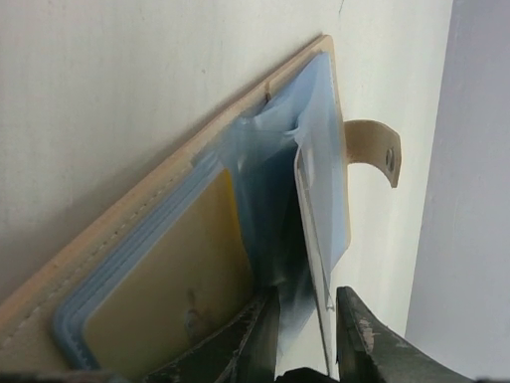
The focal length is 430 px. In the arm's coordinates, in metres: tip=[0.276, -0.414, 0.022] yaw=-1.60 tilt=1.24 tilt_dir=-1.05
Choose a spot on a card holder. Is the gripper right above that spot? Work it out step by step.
Card holder: at (11, 337)
Spot straight below the gripper: (264, 285)
Offset right in the image ≈ -0.086 m
Offset up in the image ≈ 0.031 m (as if seen from straight overhead; perspective puts the point's pixel below the landing spot)
Image right, in the arm's axes = (cos(yaw), sin(yaw)) = (cos(-1.60), sin(-1.60)) = (-0.029, -1.000)
Image up, in the arm's axes = (-sin(yaw), cos(yaw)) = (1.000, -0.029)
Move = offset right × image right + offset up × image up = -0.086 × (-0.029, -1.000) + 0.031 × (1.000, -0.029) = (0.033, 0.085) m
Target = tip + move = (0.276, -0.414) + (0.033, 0.085) = (0.309, -0.329) m
Distance to move = √(0.033² + 0.085²) = 0.091 m
Lined up (within 0.02 m)? 0.091 ≥ 0.02, so no
